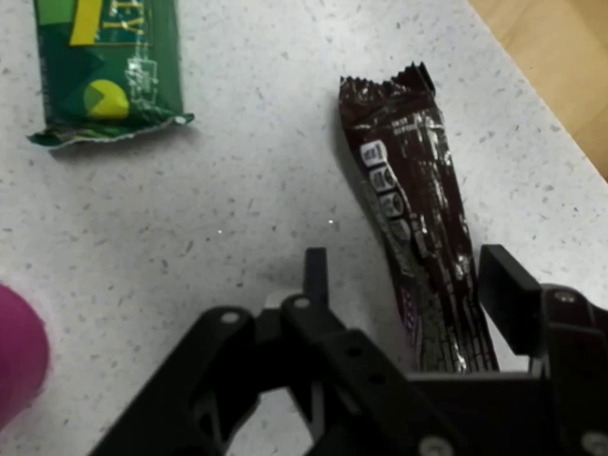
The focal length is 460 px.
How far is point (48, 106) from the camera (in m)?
0.147
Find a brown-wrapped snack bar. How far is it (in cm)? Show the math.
Location: (388, 109)
Endpoints: (381, 232), (463, 213)
Size in pixels = sqrt((463 - 381)^2 + (232 - 213)^2) = 84 px
Real size ≈ 2.7 cm
Depth = focal length * real size / size in pixels = 460 * 2.7 / 84 = 14.8 cm
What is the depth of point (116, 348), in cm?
17.7
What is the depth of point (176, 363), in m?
0.098
